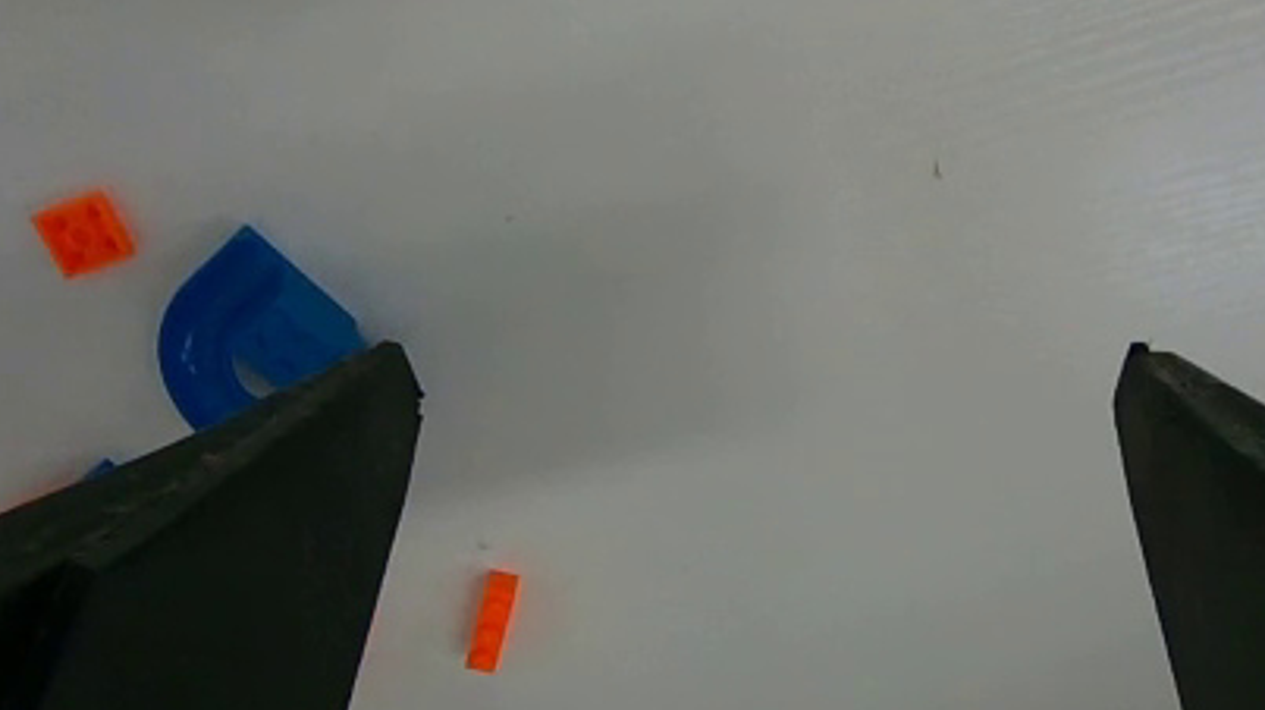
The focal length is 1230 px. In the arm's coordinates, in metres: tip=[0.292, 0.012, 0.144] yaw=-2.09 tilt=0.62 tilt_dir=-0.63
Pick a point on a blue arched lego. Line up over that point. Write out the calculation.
Blue arched lego: pixel (249, 309)
Going straight down, the gripper lands at: (736, 152)
Gap right in the picture: about -0.109 m
Gap up in the picture: about -0.030 m
Picture right, in the arm's axes = (cos(yaw), sin(yaw)) = (cos(-2.09), sin(-2.09)) = (-0.496, -0.868)
Picture up, in the arm's axes = (-sin(yaw), cos(yaw)) = (0.868, -0.496)
Move = gap right * picture right + gap up * picture up = -0.109 * (-0.496, -0.868) + (-0.030) * (0.868, -0.496) = (0.028, 0.109) m
Target = tip + move = (0.292, 0.012) + (0.028, 0.109) = (0.320, 0.121) m
Distance to move = sqrt(0.028^2 + 0.109^2) = 0.113 m
Lined up already (within 0.02 m)? 0.113 >= 0.02, so no
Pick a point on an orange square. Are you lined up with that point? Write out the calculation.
Orange square: pixel (83, 230)
Going straight down, the gripper lands at: (736, 152)
Gap right in the picture: about -0.147 m
Gap up in the picture: about -0.014 m
Picture right, in the arm's axes = (cos(yaw), sin(yaw)) = (cos(-2.09), sin(-2.09)) = (-0.496, -0.868)
Picture up, in the arm's axes = (-sin(yaw), cos(yaw)) = (0.868, -0.496)
Move = gap right * picture right + gap up * picture up = -0.147 * (-0.496, -0.868) + (-0.014) * (0.868, -0.496) = (0.061, 0.135) m
Target = tip + move = (0.292, 0.012) + (0.061, 0.135) = (0.353, 0.147) m
Distance to move = sqrt(0.061^2 + 0.135^2) = 0.148 m
Lined up (within 0.02 m)? 0.148 >= 0.02, so no
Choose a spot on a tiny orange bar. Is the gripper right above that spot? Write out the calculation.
Tiny orange bar: pixel (500, 592)
Going straight down, the gripper lands at: (736, 152)
Gap right in the picture: about -0.062 m
Gap up in the picture: about -0.111 m
Picture right, in the arm's axes = (cos(yaw), sin(yaw)) = (cos(-2.09), sin(-2.09)) = (-0.496, -0.868)
Picture up, in the arm's axes = (-sin(yaw), cos(yaw)) = (0.868, -0.496)
Move = gap right * picture right + gap up * picture up = -0.062 * (-0.496, -0.868) + (-0.111) * (0.868, -0.496) = (-0.066, 0.109) m
Target = tip + move = (0.292, 0.012) + (-0.066, 0.109) = (0.226, 0.121) m
Distance to move = sqrt((-0.066)^2 + 0.109^2) = 0.127 m
Lined up (within 0.02 m)? 0.127 >= 0.02, so no
